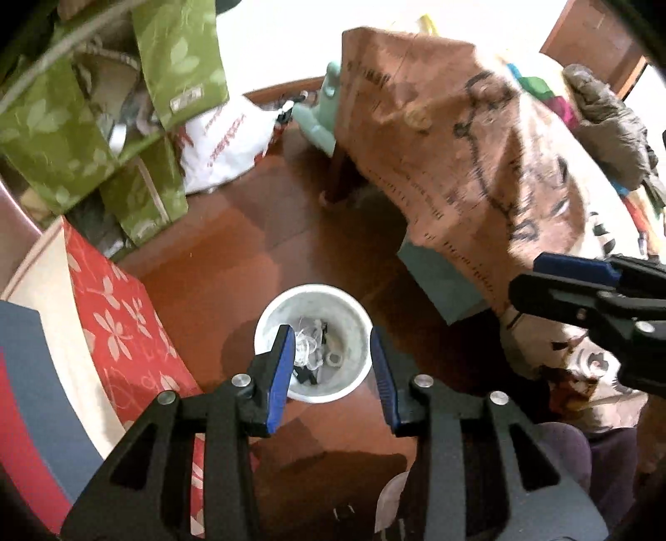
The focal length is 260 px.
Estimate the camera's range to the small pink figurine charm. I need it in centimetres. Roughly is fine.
not found
the depth at the white bin in centimetres? Roughly is fine.
54
How far into the scene is the brown printed cloth near <458, 167>, counting from the camera in centimetres? Roughly is fine.
26
